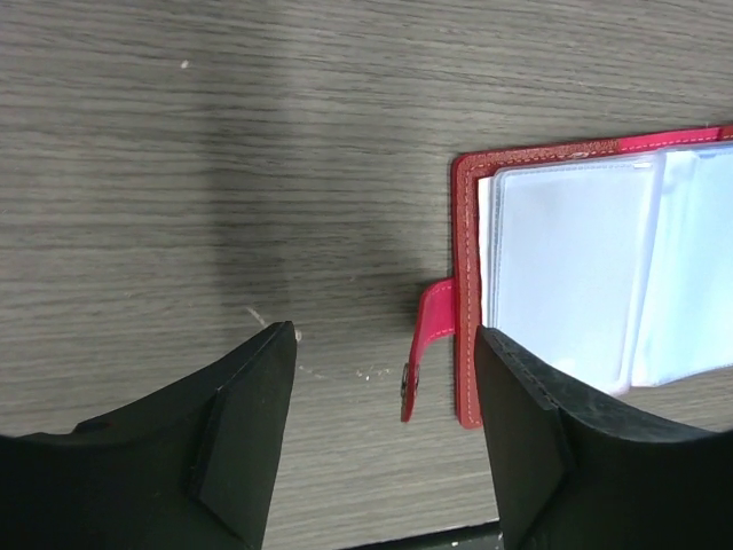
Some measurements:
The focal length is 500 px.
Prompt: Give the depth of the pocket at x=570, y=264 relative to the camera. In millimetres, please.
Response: About 168 millimetres from the camera.

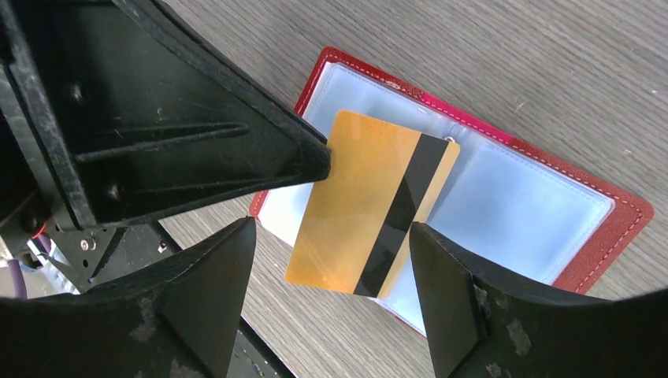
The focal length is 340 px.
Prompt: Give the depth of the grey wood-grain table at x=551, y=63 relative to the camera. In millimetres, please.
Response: About 140 millimetres from the camera.

